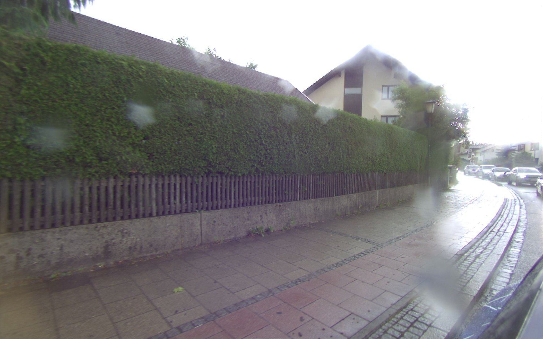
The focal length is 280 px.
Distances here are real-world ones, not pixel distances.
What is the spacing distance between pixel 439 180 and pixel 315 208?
11.7 m

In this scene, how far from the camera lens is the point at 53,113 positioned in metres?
3.15

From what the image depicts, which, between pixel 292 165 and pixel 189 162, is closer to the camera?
pixel 189 162

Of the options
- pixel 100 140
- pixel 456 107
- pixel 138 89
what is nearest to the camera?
pixel 100 140

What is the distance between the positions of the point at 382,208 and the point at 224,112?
5901 mm

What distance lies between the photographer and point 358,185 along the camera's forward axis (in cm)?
793

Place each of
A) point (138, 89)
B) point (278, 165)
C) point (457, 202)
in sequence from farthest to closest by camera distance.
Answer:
point (457, 202), point (278, 165), point (138, 89)

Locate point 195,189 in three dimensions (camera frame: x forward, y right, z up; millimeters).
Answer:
(4391, -1136, -356)

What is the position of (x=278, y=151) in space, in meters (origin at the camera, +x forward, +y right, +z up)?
(5.45, 0.21, 0.27)

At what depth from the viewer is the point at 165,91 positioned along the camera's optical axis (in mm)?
3953

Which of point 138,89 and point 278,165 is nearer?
point 138,89

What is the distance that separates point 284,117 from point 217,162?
1.77 meters

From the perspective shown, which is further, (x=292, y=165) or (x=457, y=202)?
(x=457, y=202)

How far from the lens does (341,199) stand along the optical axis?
23.4 ft

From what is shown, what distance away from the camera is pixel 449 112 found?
14644 mm

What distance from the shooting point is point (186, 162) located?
421 centimetres

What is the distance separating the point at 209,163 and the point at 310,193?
2.70 m

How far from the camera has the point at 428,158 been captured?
43.9 ft

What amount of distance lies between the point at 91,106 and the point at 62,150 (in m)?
0.59

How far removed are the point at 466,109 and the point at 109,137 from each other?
54.0 ft

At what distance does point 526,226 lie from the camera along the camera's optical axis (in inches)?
280

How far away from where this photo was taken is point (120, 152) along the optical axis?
3.61 m

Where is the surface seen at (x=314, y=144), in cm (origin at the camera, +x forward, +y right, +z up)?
(624, 105, 47)
